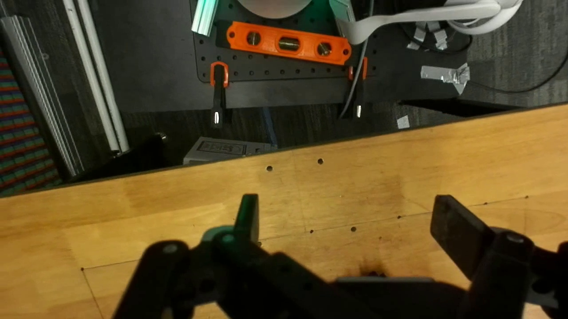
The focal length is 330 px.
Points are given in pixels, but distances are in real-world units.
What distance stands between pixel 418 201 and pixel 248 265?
19.49 inches

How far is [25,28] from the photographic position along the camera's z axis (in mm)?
1229

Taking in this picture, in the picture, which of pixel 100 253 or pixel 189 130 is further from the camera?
pixel 189 130

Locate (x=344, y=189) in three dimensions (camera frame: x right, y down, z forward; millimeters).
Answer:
(95, 45, 523)

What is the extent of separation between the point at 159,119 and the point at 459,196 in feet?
3.797

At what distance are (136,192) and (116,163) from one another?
16.36 inches

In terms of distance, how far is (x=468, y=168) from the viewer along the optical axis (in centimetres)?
51.8

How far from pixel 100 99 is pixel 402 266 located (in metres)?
1.274

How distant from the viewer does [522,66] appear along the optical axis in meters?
1.303

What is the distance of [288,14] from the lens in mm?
502

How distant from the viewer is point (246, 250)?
4.21 inches

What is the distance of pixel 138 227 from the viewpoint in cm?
53.1

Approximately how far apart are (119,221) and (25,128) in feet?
3.122

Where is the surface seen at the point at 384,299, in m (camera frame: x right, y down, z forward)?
(0.027, 0.037, 0.088)

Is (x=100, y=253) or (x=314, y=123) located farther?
(x=314, y=123)

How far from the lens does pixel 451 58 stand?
544 mm

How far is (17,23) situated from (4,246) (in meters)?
1.081

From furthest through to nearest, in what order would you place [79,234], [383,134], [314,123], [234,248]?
1. [314,123]
2. [79,234]
3. [383,134]
4. [234,248]

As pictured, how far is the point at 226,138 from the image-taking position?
134.7 centimetres

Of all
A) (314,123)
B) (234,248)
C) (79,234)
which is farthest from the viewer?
(314,123)

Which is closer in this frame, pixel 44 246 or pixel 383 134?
pixel 383 134

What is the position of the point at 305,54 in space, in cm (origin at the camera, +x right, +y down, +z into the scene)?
(3.2, -17.3, 52.6)

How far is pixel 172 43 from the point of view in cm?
53.2
